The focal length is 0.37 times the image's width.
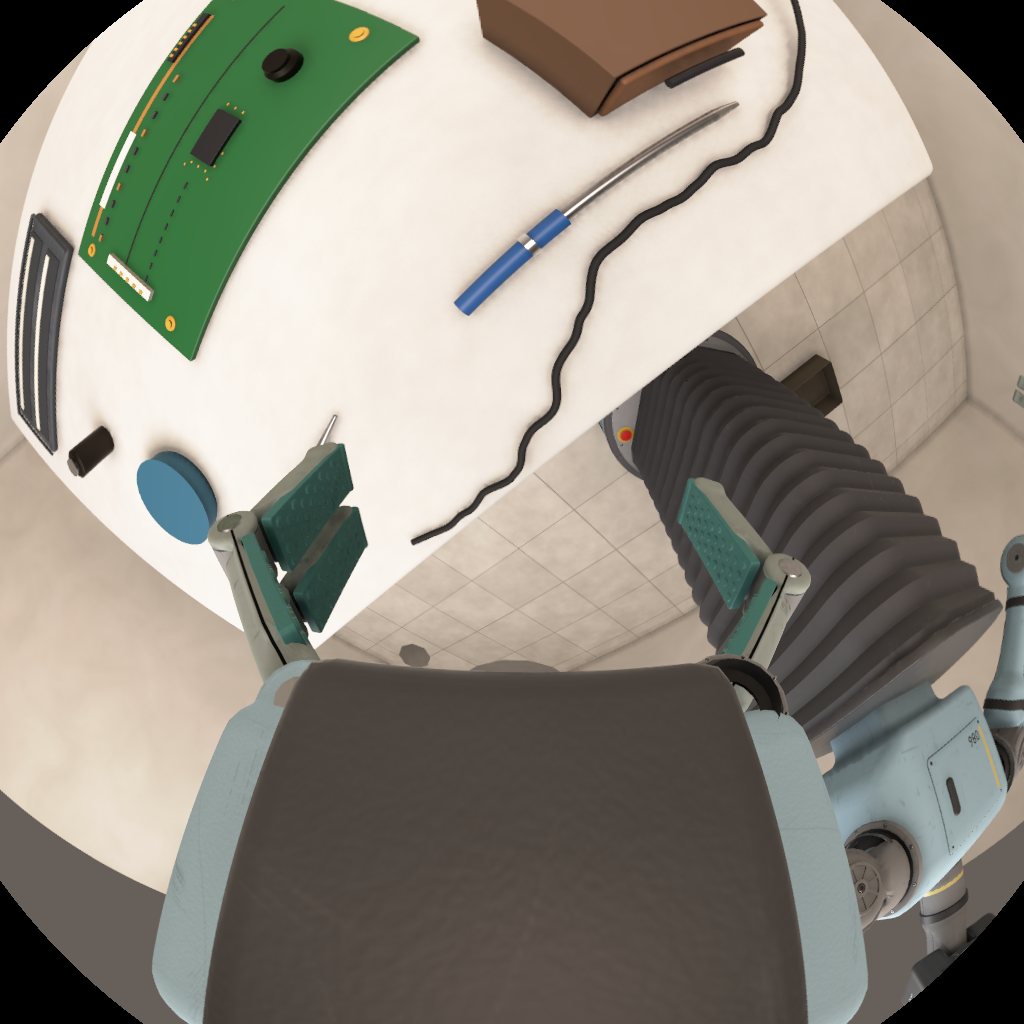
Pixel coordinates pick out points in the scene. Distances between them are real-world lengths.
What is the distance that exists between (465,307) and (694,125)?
31.8cm

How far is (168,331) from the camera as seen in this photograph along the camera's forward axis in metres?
0.321

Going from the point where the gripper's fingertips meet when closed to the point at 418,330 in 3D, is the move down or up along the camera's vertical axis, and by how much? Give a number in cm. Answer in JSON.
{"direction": "up", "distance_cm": 19.0}

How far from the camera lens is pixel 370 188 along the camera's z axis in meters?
0.267

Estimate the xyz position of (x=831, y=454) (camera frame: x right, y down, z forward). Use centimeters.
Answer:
(44.5, -8.0, 39.5)

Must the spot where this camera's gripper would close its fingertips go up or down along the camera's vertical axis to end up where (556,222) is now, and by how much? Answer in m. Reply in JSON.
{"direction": "up", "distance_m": 0.264}

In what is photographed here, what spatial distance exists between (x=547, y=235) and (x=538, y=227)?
0.47 inches

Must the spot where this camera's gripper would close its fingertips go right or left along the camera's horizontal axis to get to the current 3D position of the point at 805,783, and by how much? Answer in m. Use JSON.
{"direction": "right", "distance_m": 0.032}

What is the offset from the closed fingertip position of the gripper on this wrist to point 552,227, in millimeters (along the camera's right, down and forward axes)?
(35, -260, 152)

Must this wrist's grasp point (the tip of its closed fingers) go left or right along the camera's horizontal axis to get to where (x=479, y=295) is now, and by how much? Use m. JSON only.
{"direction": "left", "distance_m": 0.034}

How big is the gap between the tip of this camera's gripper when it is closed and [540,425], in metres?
0.312

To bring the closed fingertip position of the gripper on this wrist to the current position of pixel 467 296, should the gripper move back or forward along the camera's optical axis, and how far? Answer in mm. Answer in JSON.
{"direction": "forward", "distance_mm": 197}

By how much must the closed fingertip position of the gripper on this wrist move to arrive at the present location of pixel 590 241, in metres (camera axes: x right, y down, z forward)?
(0.076, -0.265, 0.175)

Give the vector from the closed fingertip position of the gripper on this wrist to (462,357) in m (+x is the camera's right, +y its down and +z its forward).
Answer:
(-0.057, -0.163, 0.257)

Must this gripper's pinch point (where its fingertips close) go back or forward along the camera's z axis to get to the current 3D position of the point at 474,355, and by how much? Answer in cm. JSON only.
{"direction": "forward", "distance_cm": 25.6}

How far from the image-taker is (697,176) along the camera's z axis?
248 millimetres

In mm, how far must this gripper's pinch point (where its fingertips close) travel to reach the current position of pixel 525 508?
1336

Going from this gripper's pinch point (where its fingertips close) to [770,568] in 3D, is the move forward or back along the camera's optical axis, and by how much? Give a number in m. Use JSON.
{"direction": "back", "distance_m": 0.049}

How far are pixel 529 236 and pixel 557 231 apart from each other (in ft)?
0.089

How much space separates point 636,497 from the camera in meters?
1.428
